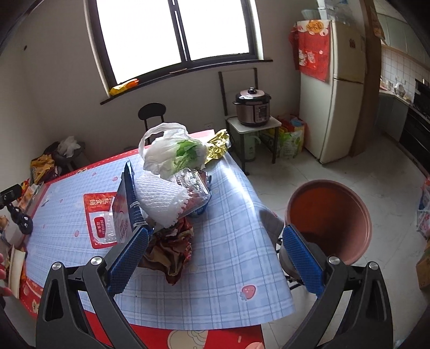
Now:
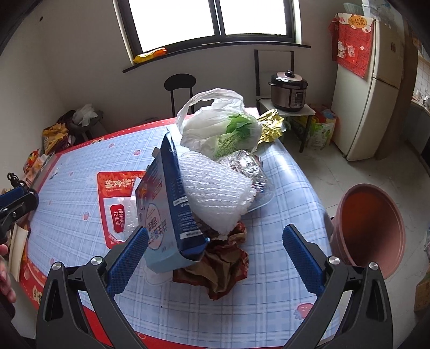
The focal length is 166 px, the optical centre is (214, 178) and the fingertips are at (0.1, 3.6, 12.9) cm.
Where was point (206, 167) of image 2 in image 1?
[152, 182]
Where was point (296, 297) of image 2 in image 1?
[239, 281]
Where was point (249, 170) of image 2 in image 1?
[189, 182]
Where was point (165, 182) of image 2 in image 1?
[126, 195]
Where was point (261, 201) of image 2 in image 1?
[199, 204]
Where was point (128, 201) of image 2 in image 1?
[107, 215]
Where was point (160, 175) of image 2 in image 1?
[124, 191]
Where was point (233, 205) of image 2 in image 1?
[167, 204]
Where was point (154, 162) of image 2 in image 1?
[121, 183]
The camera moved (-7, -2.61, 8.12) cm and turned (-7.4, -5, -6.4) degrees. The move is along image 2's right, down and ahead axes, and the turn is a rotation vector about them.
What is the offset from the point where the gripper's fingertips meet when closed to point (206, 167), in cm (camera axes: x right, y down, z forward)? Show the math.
In image 1: (152, 182)
Lens distortion: too large to triangulate
Estimated depth ≈ 20.1 cm
Right of the camera = (x - centre x) · depth / focal length = (206 - 214) · 20.1 / 166 = -1.0 cm
Down from the camera = (y - centre y) · depth / focal length = (167 - 178) · 20.1 / 166 = -1.3 cm
From the fingertips = (right, down, depth) - fingertips = (-1.0, -1.3, 20.1) - (0.1, 3.6, 12.9) = (-1.1, -4.9, 7.2) cm
Between the fingers? no
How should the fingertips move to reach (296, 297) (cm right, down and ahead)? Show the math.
In image 1: (239, 281)
Lens distortion: too large to triangulate
Estimated depth ≈ 16.7 cm
Right of the camera ≈ 11.6 cm
Down from the camera ≈ 16.8 cm
From the fingertips = (right, down, depth) - fingertips = (11.6, 16.8, 16.7) - (0.1, 3.6, 12.9) = (11.5, 13.2, 3.8) cm
Between the fingers? no
